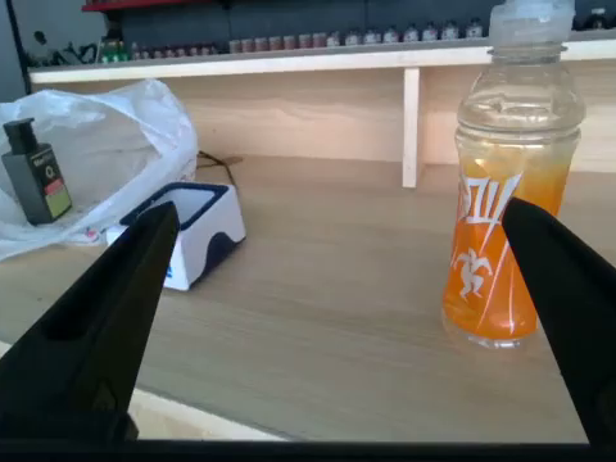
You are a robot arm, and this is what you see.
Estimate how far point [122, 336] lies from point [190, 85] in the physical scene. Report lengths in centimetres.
roughly 75.3 centimeters
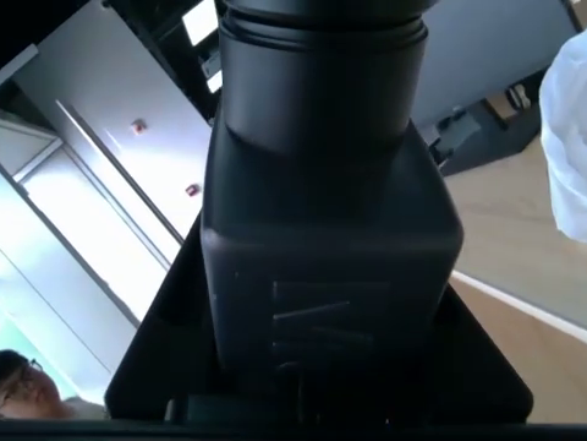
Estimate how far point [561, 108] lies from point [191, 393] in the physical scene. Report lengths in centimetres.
roughly 52.7 centimeters
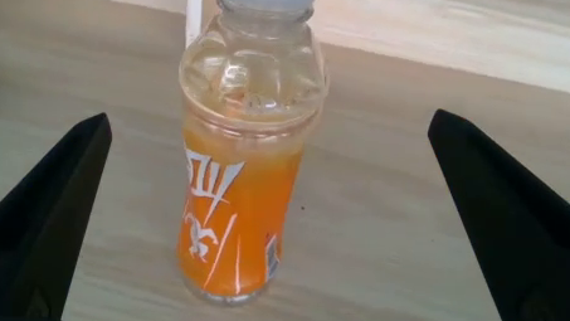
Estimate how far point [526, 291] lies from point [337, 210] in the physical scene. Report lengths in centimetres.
roughly 25.7 centimeters
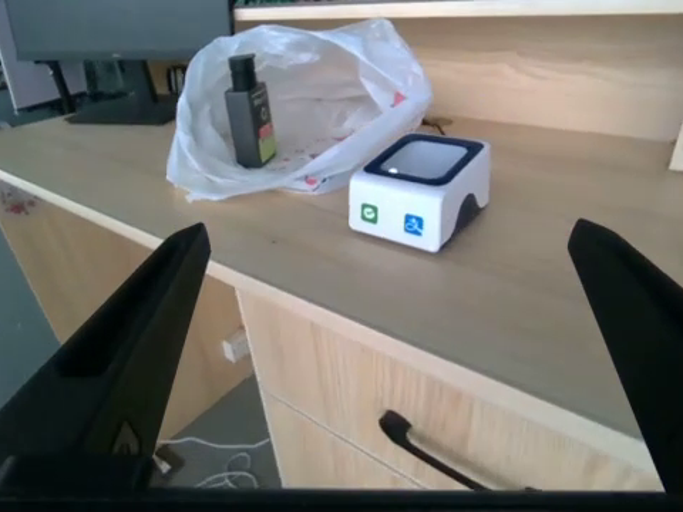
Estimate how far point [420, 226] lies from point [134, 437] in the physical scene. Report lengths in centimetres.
roughly 33.7 centimeters
